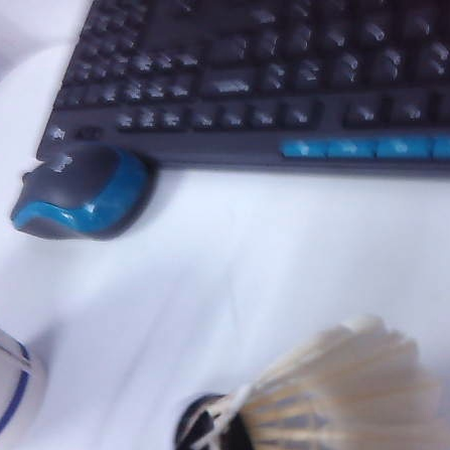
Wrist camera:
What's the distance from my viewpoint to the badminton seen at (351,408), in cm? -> About 12.9 centimeters
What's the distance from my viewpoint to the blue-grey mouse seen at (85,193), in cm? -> About 23.9 centimeters
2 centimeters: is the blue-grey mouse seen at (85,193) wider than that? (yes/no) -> Yes
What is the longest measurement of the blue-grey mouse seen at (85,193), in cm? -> About 7.3 centimeters
